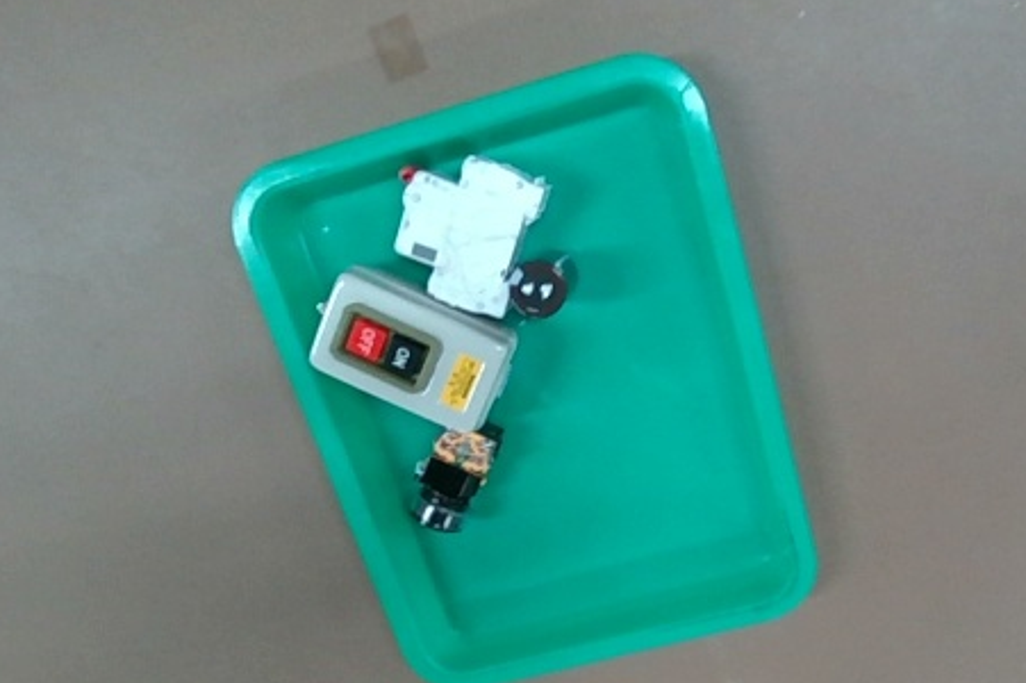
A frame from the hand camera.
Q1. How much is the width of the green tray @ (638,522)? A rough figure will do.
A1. around 10 in

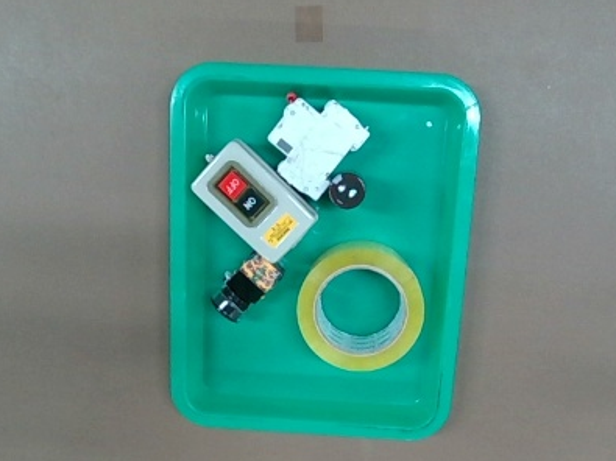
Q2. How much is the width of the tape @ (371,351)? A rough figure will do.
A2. around 4 in

